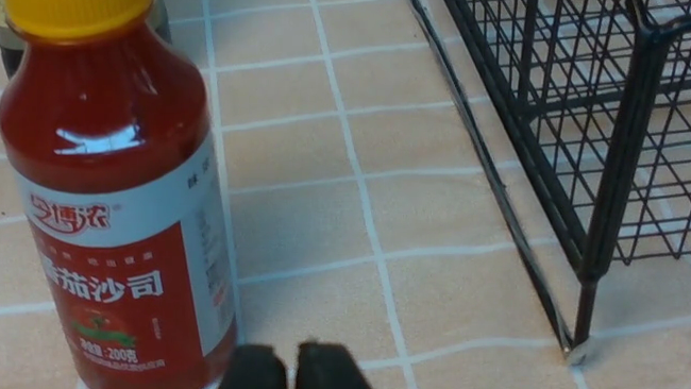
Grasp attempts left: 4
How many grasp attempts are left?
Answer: 4 grasp attempts
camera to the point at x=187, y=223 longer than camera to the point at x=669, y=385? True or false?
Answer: False
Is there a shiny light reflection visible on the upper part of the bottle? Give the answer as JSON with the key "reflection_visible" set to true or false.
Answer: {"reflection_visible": true}
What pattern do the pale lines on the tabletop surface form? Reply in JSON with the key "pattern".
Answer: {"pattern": "grid"}
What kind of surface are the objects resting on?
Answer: They are resting on a flat beige surface marked with pale lines.
